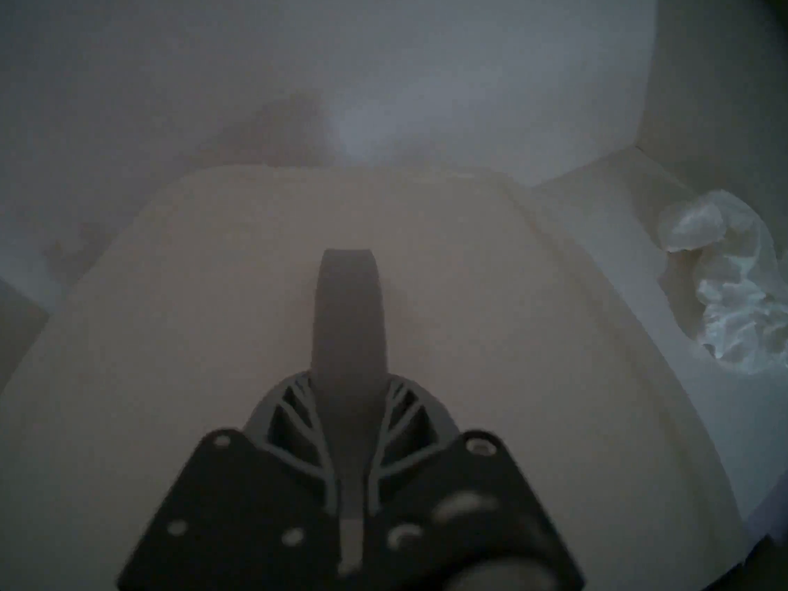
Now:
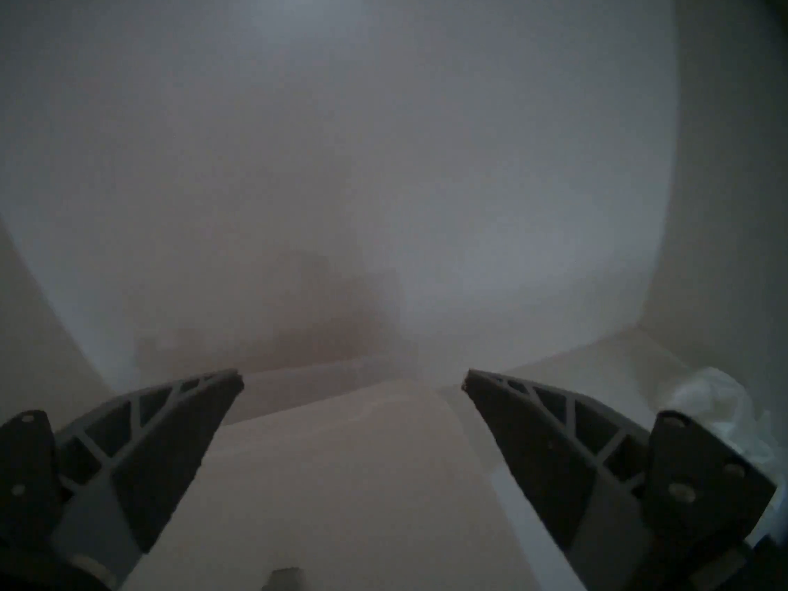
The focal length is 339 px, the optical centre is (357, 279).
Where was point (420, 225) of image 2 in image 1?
[330, 20]
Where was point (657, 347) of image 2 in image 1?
[656, 169]
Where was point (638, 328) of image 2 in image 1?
[634, 148]
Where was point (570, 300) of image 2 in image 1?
[551, 113]
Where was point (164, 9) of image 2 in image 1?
out of view
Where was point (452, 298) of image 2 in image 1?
[398, 123]
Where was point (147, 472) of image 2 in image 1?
on the gripper
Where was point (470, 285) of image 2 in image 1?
[418, 101]
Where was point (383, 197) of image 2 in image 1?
out of view
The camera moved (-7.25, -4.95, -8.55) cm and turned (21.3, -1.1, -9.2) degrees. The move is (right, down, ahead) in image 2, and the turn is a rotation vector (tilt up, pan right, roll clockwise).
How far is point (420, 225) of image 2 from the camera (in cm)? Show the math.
Match in image 1: (330, 20)
Lens distortion: too large to triangulate
Estimated depth ≈ 44.8 cm
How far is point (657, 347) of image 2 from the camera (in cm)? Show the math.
Match in image 1: (656, 169)
Lens distortion: too large to triangulate
Estimated depth ≈ 56.0 cm
